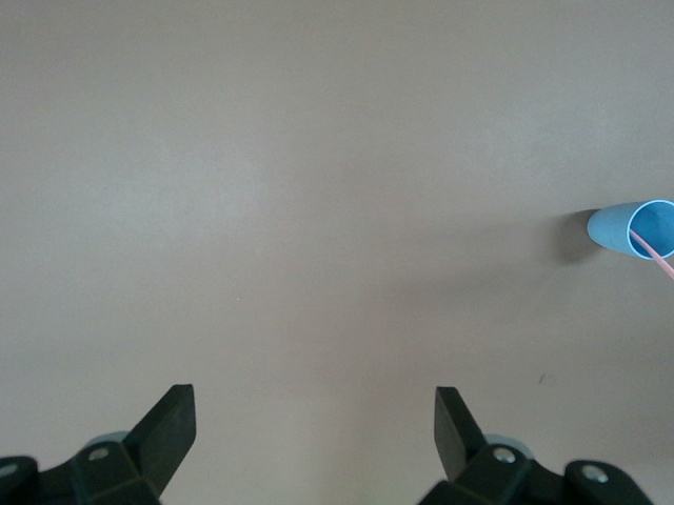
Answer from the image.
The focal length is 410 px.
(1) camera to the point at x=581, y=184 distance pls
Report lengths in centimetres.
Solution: 61.4 centimetres
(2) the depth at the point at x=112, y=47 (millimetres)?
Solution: 576 millimetres
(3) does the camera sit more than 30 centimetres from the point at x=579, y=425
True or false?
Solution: true
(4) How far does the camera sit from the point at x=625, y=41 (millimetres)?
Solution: 589 millimetres
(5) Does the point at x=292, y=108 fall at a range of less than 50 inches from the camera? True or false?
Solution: true
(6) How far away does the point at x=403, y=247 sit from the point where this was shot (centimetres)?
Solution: 62.0 centimetres
